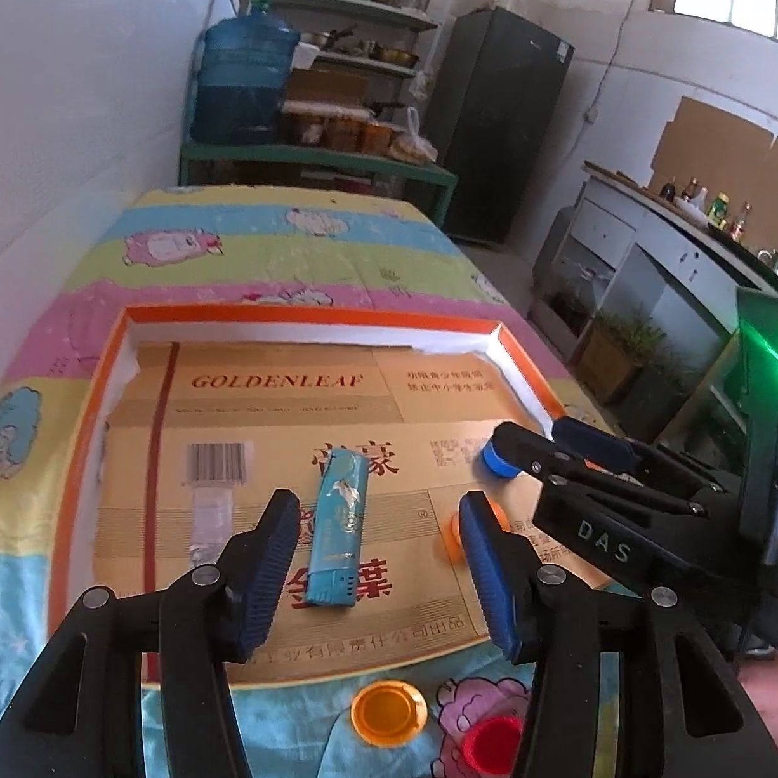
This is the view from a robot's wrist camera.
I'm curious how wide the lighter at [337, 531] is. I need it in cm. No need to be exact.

2

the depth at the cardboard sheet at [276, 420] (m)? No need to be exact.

0.22

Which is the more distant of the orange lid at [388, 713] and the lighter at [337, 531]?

lighter

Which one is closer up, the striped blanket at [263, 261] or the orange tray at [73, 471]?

orange tray

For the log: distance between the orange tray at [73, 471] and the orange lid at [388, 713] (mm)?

176

